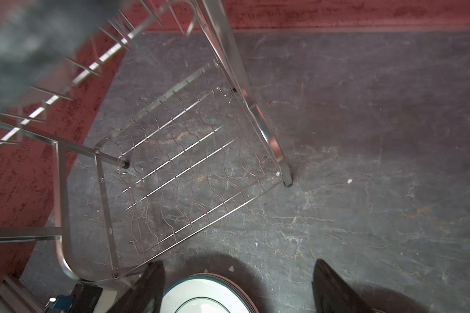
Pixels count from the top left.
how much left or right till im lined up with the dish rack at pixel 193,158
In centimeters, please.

Approximately 8.8 cm left.

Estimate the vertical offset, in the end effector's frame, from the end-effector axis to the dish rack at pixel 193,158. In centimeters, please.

The gripper should go 8.6 cm down.

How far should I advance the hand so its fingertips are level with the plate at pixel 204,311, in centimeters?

Around 11.1 cm forward.

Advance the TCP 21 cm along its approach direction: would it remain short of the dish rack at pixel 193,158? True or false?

True

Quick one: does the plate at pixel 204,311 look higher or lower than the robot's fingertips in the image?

The plate at pixel 204,311 is lower in the image.

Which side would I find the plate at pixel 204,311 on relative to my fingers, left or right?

The plate at pixel 204,311? left.

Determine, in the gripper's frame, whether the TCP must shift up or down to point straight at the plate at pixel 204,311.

It's down in the gripper's frame.

